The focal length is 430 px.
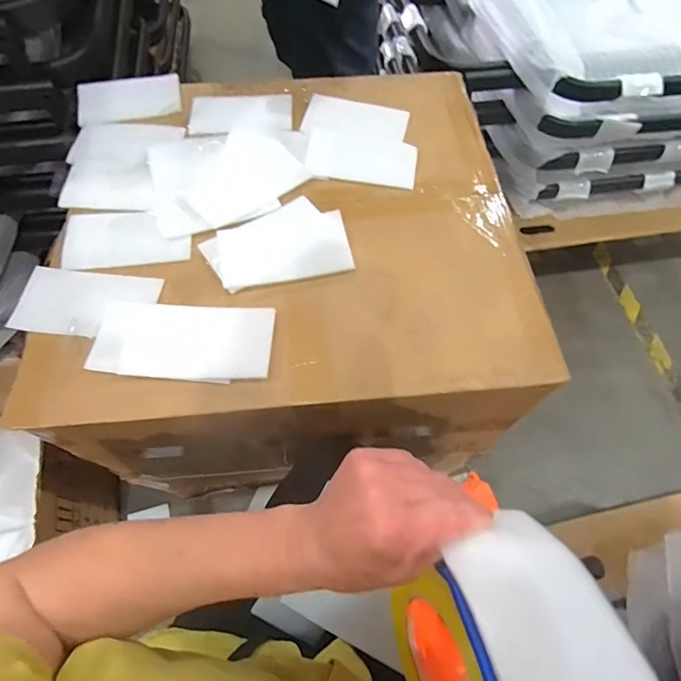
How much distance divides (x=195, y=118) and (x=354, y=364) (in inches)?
17.55

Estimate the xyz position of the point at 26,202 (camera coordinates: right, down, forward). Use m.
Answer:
(-0.597, -0.262, 0.823)

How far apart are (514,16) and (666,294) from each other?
80.9 cm

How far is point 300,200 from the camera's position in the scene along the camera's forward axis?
532 mm

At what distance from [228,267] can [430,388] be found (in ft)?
0.83

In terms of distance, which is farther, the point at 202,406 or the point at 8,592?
the point at 202,406

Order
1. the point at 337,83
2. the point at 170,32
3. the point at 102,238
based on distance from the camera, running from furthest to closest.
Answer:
1. the point at 170,32
2. the point at 337,83
3. the point at 102,238

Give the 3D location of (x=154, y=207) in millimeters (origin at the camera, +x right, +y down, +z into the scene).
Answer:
(-230, -165, 535)

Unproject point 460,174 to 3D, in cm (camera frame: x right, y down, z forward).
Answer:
(15.6, -21.7, 56.4)

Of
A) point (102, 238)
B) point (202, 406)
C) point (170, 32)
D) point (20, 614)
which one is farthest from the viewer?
point (170, 32)

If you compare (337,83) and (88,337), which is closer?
(88,337)

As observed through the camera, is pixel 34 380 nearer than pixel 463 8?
Yes

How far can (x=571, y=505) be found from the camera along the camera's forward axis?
0.87 metres

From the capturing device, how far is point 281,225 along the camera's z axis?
1.663 feet

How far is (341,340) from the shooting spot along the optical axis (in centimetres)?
44.8

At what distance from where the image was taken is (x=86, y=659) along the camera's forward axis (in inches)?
9.25

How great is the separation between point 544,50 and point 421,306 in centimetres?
77.8

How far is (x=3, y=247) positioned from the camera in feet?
2.50

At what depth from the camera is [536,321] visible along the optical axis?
44.6 cm

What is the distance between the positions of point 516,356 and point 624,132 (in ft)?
2.71

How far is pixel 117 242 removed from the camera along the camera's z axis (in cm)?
50.3

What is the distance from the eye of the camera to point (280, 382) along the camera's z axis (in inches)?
16.64

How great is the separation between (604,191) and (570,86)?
37.3cm
